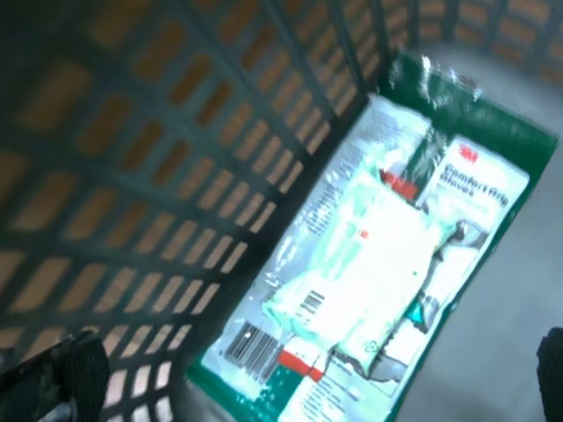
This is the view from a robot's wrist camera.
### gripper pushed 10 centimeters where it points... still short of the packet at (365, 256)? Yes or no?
yes

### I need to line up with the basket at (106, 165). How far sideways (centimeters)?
left 8.9

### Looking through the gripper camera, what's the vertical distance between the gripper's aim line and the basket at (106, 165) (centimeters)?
up 1.2

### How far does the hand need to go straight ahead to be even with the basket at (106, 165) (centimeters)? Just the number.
8.9

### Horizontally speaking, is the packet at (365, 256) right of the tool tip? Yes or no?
yes

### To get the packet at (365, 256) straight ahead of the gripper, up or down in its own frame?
down

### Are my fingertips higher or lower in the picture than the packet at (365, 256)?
lower

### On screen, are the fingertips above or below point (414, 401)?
above

